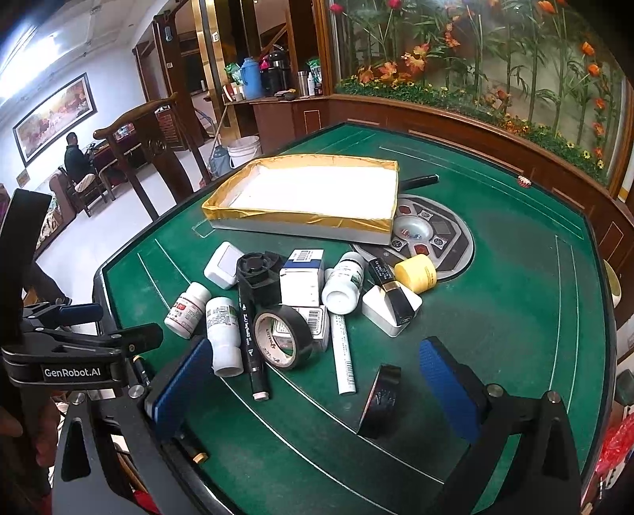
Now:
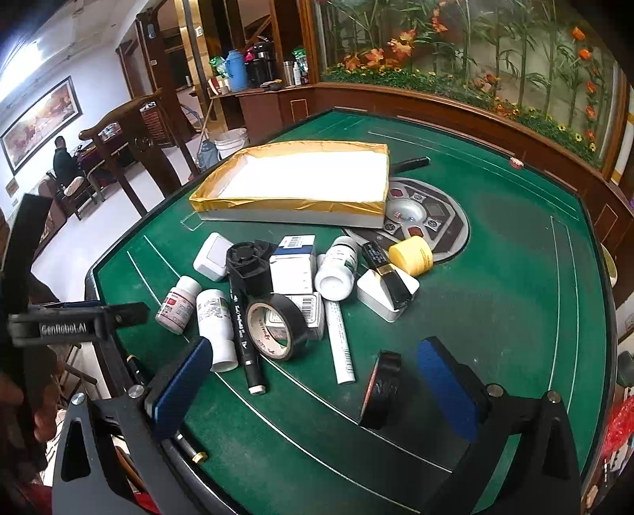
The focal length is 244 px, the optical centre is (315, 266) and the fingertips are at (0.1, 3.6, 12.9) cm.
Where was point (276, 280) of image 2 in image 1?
[284, 292]
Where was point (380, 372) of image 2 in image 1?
[380, 385]
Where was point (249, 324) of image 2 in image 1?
[256, 333]
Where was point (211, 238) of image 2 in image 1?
[222, 247]
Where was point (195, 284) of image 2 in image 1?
[205, 291]
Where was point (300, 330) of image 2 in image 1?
[306, 341]
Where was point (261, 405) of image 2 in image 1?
[264, 411]
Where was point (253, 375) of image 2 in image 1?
[258, 382]
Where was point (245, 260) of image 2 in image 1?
[254, 270]
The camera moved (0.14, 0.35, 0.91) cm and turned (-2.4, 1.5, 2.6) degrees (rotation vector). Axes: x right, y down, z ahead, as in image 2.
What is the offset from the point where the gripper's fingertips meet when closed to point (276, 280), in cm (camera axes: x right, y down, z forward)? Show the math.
Match in image 1: (284, 292)
Lens distortion: small
With the camera's turn undone = (284, 292) rotated by (2.4, -1.5, -2.6) degrees = (279, 283)
Shift in x = 279 - 276 = 3 px, too small to triangulate
Depth ~ 21.0 cm
Right of the camera = (x - centre x) * depth / focal length = (276 - 315) * 21.0 / 244 = -3.4 cm
Down from the camera = (y - centre y) * depth / focal length = (280 - 266) * 21.0 / 244 = 1.2 cm
From the fingertips = (right, down, depth) - fingertips = (-3.4, 1.2, 21.0) - (0.1, 3.6, 12.9) = (-3.5, -2.4, 8.1) cm
Between the fingers? no
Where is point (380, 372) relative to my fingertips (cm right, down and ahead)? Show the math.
Match in image 1: (380, 385)
Lens distortion: too large to triangulate
Depth ~ 14.6 cm
Right of the camera ~ 4.2 cm
Down from the camera ~ 7.0 cm
From the fingertips = (right, down, depth) - fingertips = (4.2, 7.0, 14.6) - (0.1, 3.6, 12.9) = (4.1, 3.4, 1.7) cm
Between the fingers? no
